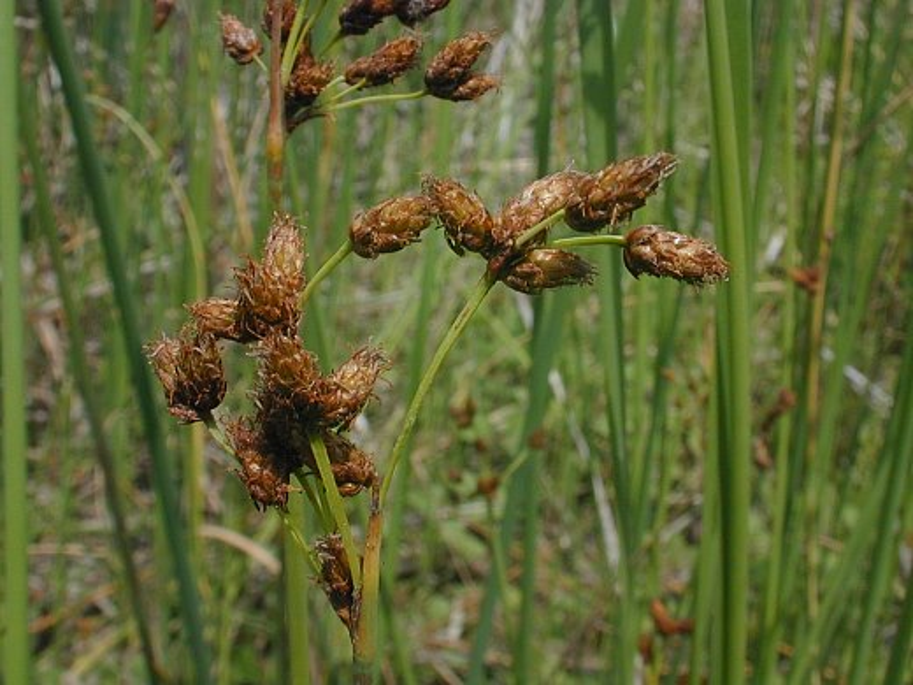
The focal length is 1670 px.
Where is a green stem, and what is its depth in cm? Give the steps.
Pixel: (432, 376)
Edge pixels: (380, 499), (487, 273)
Size in pixels = √((487 - 380)² + (499 - 273)²) = 250 px
Real size ≈ 2.3 cm
Distance from the camera = focal length × real size / size in pixels = 1670 × 2.3 / 250 = 15.4 cm
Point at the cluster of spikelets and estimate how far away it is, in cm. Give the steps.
Pixel: (536, 220)
Edge pixels: (353, 223), (715, 248)
Size in pixels = √((715 - 353)² + (248 - 223)²) = 363 px
Real size ≈ 3.5 cm
Distance from the camera = focal length × real size / size in pixels = 1670 × 3.5 / 363 = 16.1 cm
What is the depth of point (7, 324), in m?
0.148
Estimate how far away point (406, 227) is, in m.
0.170
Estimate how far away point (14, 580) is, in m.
0.150
